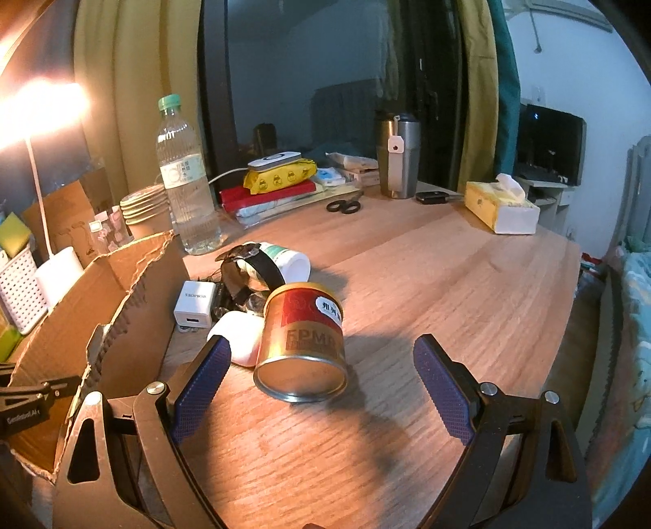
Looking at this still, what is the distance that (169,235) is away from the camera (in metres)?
0.229

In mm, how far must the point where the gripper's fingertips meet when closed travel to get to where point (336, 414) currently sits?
60

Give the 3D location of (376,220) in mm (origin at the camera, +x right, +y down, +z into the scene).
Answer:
(85, -70, 378)

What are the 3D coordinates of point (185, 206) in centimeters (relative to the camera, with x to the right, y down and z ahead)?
(-18.4, -8.0, 29.8)

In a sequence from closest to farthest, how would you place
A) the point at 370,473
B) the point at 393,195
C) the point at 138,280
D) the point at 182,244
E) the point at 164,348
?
1. the point at 370,473
2. the point at 138,280
3. the point at 164,348
4. the point at 182,244
5. the point at 393,195

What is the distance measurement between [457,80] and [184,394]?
3.925ft

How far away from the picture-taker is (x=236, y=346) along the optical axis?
170 millimetres

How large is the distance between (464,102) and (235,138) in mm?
903

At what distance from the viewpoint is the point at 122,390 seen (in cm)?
10.9

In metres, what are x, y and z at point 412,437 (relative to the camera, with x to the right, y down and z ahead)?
(0.055, 0.104, 0.119)

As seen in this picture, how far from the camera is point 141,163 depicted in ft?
1.215

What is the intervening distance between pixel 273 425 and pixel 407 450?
0.085 metres

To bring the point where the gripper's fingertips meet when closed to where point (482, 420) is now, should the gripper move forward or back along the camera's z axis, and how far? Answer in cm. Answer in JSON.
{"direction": "back", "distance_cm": 7.8}

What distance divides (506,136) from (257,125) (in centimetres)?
87.9

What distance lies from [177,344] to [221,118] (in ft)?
1.725

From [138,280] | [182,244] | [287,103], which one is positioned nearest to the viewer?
[138,280]

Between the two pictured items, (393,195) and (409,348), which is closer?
(409,348)

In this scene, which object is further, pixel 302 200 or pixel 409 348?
pixel 302 200

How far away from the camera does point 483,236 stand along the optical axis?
30.9 centimetres

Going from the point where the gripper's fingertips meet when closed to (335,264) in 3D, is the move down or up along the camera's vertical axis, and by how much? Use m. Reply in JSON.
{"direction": "up", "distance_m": 0.038}

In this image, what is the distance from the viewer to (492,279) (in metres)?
0.231

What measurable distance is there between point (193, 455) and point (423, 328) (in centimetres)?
19.9

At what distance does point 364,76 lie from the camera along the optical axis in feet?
2.437

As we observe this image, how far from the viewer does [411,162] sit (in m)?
0.403

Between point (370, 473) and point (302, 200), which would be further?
point (302, 200)

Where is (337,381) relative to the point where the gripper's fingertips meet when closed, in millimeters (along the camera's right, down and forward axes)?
(8, 30, 4)

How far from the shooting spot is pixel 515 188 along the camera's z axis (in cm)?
28.9
